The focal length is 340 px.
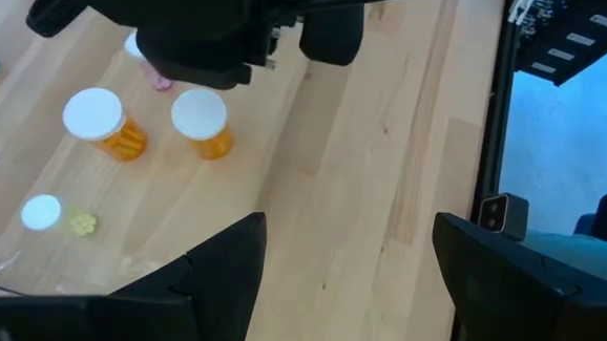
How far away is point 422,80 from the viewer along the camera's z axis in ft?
1.48

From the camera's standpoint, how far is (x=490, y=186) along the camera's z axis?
0.41 metres

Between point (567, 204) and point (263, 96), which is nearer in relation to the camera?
point (263, 96)

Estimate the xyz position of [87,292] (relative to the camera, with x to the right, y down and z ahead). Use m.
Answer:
(-0.187, 0.106, 0.299)

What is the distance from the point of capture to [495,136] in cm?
43.4

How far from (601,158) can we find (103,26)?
5.926ft

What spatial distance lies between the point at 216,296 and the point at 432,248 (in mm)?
358

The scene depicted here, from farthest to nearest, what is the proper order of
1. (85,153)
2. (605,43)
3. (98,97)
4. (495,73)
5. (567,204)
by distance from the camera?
(567,204)
(605,43)
(495,73)
(85,153)
(98,97)

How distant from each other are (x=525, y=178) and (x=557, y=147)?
23.4 centimetres

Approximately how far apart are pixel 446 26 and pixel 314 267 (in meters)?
0.39

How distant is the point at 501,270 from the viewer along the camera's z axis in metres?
0.07

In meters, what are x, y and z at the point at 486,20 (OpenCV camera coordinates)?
(0.276, -0.226, 0.497)

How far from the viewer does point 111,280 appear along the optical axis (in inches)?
11.95

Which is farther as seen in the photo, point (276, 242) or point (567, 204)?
point (567, 204)

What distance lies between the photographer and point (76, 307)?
0.04 m

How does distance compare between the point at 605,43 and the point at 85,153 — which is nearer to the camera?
the point at 85,153

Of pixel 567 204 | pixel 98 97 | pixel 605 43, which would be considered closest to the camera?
pixel 98 97

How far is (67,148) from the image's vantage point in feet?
1.11

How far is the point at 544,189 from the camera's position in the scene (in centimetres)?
131.6

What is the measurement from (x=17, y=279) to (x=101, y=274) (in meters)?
0.07

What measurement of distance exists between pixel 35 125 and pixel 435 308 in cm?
48.7

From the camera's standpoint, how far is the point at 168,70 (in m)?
0.18

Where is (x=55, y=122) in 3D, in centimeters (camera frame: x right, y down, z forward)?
(-27.9, -5.4, 39.1)
